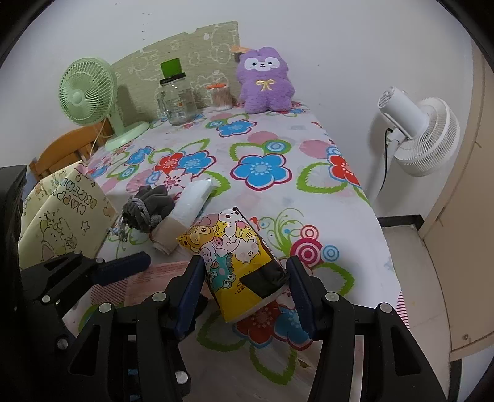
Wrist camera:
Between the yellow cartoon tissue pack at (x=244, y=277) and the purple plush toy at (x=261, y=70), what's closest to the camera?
yellow cartoon tissue pack
